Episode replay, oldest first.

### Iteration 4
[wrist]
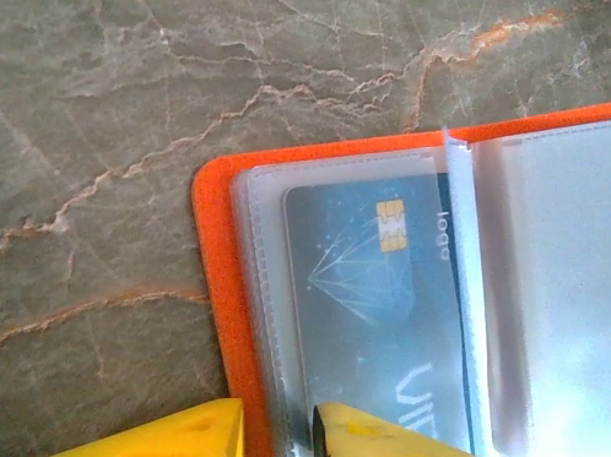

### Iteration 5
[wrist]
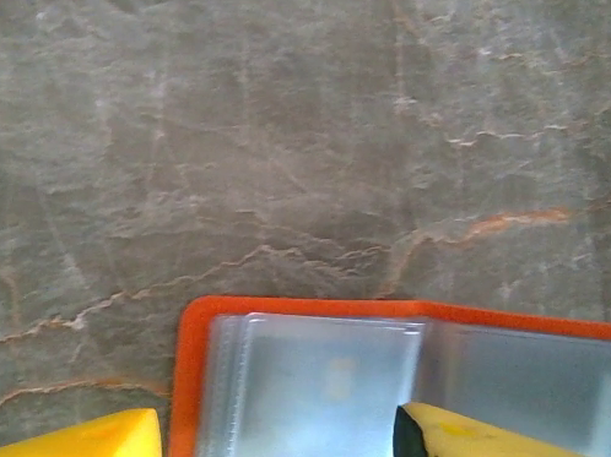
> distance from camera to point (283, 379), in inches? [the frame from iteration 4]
3.7 inches, roughly.
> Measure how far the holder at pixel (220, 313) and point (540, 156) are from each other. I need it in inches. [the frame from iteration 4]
I get 3.5 inches.

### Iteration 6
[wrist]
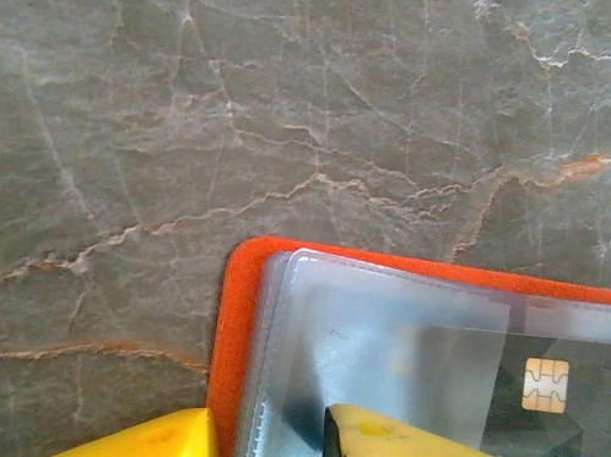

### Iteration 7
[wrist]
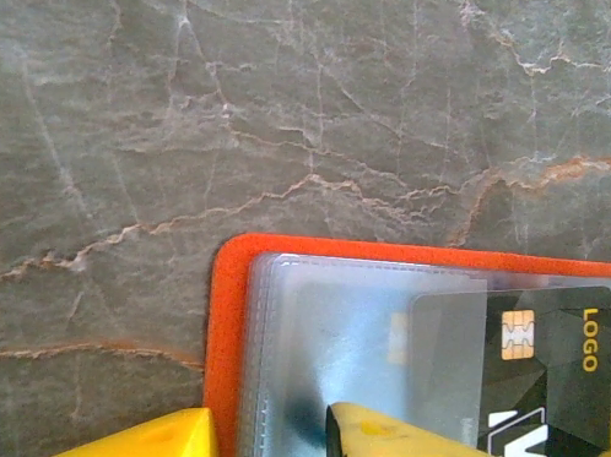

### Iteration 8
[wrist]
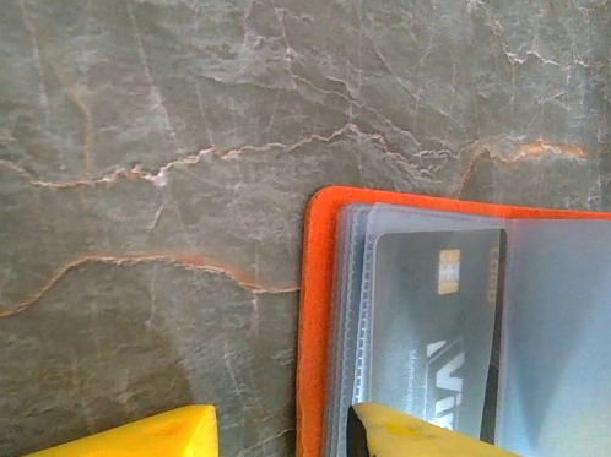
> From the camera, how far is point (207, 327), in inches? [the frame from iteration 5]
It's about 4.6 inches away.
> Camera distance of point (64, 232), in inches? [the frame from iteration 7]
3.1 inches from the camera.

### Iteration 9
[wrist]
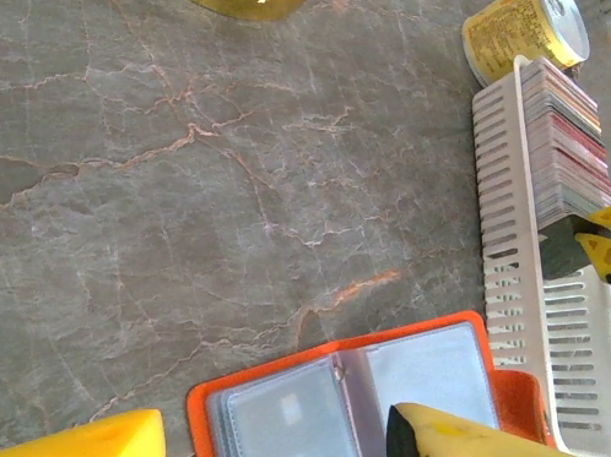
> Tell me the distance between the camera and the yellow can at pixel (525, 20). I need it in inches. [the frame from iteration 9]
14.4 inches from the camera.
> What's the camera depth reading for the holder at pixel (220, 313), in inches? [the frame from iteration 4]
It's 3.6 inches away.
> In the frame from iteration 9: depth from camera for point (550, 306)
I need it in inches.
14.6 inches.
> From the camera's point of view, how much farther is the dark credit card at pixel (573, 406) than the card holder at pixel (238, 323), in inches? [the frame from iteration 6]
About 0.9 inches.
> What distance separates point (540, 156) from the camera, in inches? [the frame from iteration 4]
About 5.0 inches.
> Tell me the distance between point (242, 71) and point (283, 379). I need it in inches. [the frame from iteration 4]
About 2.4 inches, straight-line.
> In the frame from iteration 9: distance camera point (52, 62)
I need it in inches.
It's roughly 6.8 inches from the lens.
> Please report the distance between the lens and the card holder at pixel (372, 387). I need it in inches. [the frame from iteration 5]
Roughly 5.2 inches.
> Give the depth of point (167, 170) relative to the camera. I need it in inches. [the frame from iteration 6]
3.4 inches.
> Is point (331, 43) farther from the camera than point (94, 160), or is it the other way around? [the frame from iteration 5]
It would be point (331, 43).
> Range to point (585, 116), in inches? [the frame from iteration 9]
I'd estimate 14.5 inches.
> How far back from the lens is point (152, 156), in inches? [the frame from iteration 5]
Close to 4.4 inches.
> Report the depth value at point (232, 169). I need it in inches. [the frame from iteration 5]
Looks like 4.8 inches.
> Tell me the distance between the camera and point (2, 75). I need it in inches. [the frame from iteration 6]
About 2.9 inches from the camera.
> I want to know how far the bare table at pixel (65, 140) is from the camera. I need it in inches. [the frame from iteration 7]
Looks like 3.1 inches.
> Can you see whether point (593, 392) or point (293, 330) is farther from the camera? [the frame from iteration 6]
Farther: point (593, 392)
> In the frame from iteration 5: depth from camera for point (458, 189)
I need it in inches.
6.4 inches.
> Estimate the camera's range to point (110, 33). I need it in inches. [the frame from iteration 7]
Its depth is about 3.2 inches.
